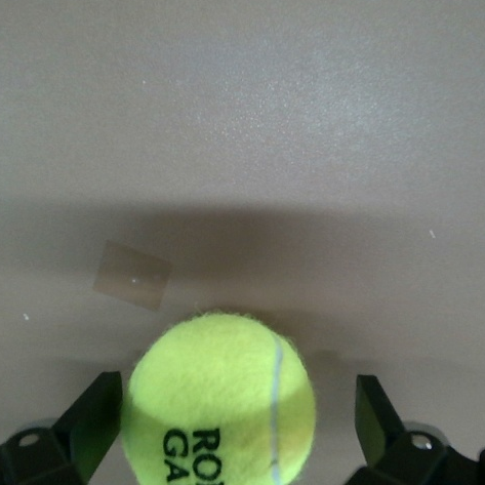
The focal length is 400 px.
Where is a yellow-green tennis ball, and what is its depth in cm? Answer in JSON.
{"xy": [217, 412], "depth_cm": 11.5}
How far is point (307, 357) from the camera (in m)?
0.175
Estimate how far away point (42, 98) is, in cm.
15.8
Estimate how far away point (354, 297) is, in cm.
17.1
